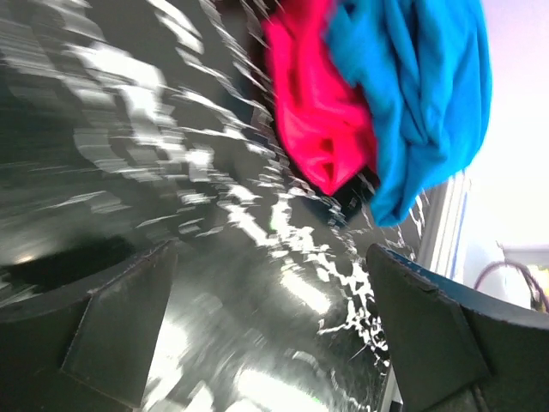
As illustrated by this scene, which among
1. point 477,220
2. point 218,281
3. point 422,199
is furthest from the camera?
point 477,220

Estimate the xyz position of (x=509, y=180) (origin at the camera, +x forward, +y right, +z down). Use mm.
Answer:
(536, 378, -46)

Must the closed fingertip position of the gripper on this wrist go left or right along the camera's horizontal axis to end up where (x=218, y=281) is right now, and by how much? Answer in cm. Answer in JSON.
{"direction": "left", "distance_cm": 3.5}

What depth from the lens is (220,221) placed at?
0.716ft

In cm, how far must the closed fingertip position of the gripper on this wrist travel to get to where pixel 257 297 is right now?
9.6

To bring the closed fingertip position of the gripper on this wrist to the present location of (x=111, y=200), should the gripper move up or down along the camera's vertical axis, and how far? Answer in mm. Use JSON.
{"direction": "up", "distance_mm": 24}

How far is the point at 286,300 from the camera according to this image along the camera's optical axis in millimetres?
253

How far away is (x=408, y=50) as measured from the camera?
0.237 meters

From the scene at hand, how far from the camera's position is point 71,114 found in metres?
0.164

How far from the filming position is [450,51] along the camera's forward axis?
0.241m

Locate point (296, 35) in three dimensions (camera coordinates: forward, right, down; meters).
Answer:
(0.237, 0.015, -0.124)

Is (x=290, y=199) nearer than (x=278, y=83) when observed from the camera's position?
No

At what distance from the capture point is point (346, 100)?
0.843 ft

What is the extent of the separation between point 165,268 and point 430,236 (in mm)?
408

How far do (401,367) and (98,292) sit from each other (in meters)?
0.097

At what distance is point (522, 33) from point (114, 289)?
467 mm

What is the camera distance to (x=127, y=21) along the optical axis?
18.6 cm

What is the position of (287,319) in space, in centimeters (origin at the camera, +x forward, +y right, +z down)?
(25.3, 0.9, 8.4)

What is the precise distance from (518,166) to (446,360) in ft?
1.797

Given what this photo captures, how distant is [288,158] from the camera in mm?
265

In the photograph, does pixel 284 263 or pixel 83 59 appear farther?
pixel 284 263

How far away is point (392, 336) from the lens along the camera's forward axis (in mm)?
120

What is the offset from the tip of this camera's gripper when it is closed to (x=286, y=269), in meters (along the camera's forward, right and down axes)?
(0.106, 0.010, 0.027)

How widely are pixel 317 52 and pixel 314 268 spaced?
0.165 m

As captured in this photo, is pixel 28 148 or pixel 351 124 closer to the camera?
pixel 28 148

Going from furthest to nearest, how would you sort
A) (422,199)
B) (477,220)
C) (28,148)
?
(477,220) > (422,199) > (28,148)

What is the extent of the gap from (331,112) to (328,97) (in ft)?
0.036
